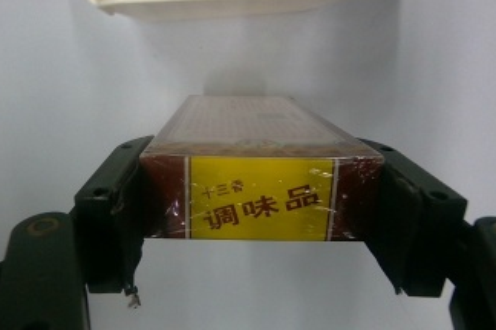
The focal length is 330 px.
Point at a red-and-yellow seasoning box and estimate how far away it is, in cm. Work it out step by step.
Location: (261, 173)
Edges: (142, 165), (380, 170)
Span in the image = sqrt((380 - 142)^2 + (170 - 165)^2) = 238 px
Actual span: about 5.2 cm
Depth = focal length * actual span / span in the image = 330 * 5.2 / 238 = 7.2 cm
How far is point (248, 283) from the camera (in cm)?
24.9
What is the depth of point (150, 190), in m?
0.074
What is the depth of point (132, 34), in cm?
21.0
